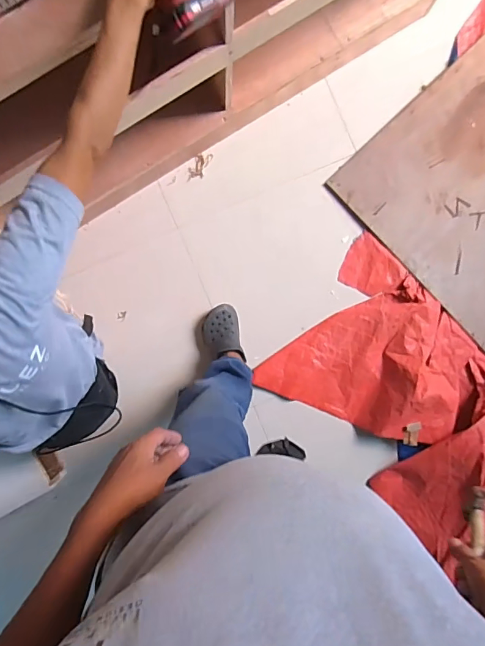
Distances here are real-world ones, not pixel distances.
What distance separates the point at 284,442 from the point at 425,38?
52.59 inches

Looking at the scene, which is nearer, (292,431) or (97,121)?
(97,121)

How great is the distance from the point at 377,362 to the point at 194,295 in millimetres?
589

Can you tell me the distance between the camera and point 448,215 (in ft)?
4.388

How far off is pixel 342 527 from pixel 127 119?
1.035 m

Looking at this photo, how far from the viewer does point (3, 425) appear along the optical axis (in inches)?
29.98

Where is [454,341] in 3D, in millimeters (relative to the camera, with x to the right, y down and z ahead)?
(625, 56, 1334)

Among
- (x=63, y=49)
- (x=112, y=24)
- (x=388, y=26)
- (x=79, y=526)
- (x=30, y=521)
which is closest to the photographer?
(x=79, y=526)

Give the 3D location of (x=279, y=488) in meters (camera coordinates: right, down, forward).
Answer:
(0.030, 0.136, 0.362)

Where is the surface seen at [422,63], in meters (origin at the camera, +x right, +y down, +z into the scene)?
(0.532, -0.772, 1.340)

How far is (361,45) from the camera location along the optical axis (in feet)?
4.202

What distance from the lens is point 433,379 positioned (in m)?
1.306

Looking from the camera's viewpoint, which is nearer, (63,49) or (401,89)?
(63,49)

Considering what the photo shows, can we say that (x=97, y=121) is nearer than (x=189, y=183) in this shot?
Yes

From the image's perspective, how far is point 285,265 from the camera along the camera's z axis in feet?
4.545

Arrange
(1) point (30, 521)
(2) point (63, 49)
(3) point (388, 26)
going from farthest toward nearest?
(1) point (30, 521), (3) point (388, 26), (2) point (63, 49)

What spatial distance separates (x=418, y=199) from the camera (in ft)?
4.375

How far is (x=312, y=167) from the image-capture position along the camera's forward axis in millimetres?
1359

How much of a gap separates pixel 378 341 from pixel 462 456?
0.388 meters

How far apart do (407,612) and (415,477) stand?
1181mm

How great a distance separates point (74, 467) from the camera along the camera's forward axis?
4.237 feet

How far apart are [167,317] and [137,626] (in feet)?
3.859

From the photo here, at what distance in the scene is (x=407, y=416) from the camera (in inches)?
51.68
